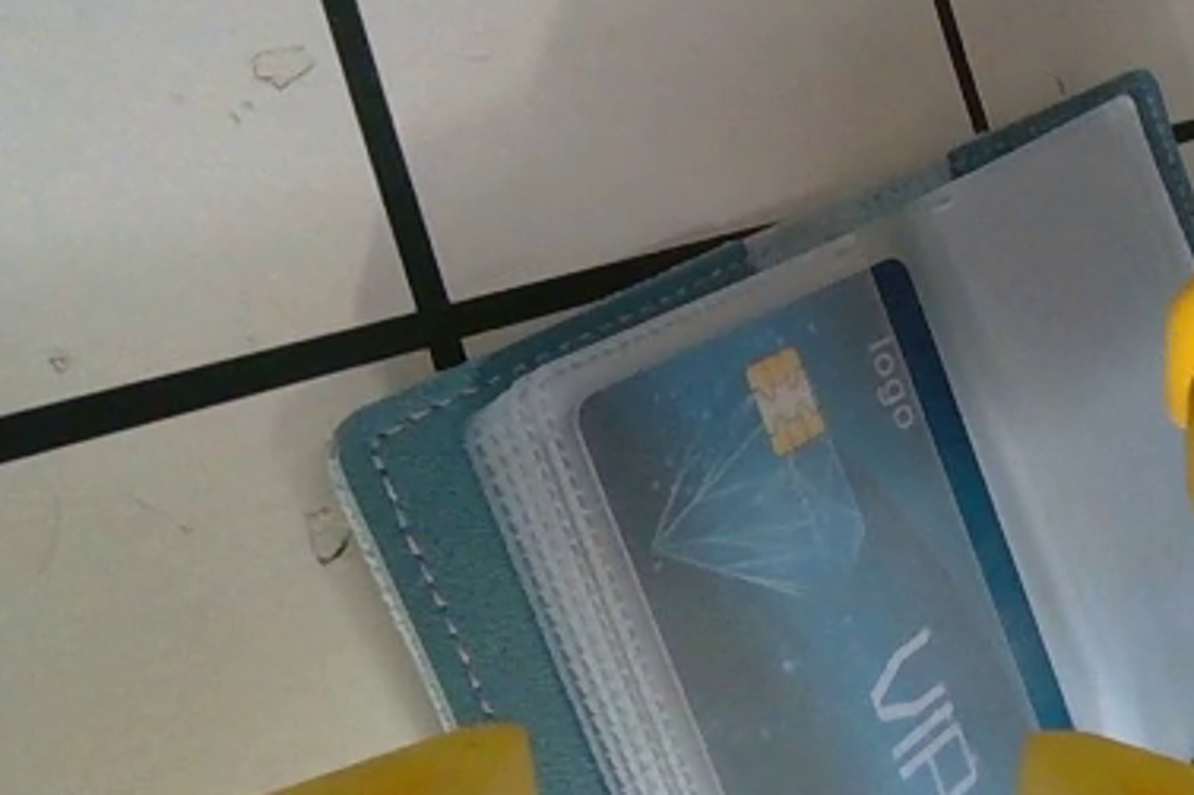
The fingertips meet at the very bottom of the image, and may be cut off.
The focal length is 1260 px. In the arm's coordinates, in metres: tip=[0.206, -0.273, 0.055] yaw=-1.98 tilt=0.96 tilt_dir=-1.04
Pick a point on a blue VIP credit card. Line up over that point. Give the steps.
Blue VIP credit card: pixel (793, 479)
Where the gripper would land: (478, 761)
Gap right in the picture ≈ 0.033 m
Gap up in the picture ≈ 0.031 m
Picture right, in the arm's axes = (cos(yaw), sin(yaw)) = (cos(-1.98), sin(-1.98)) = (-0.398, -0.917)
Picture up, in the arm's axes = (-sin(yaw), cos(yaw)) = (0.917, -0.398)
Move = gap right × picture right + gap up × picture up = 0.033 × (-0.398, -0.917) + 0.031 × (0.917, -0.398) = (0.015, -0.043) m
New position = tip + move = (0.206, -0.273) + (0.015, -0.043) = (0.221, -0.316) m
Distance to move = √(0.015² + (-0.043)²) = 0.046 m
Lined up already (within 0.02 m)? 0.046 ≥ 0.02, so no
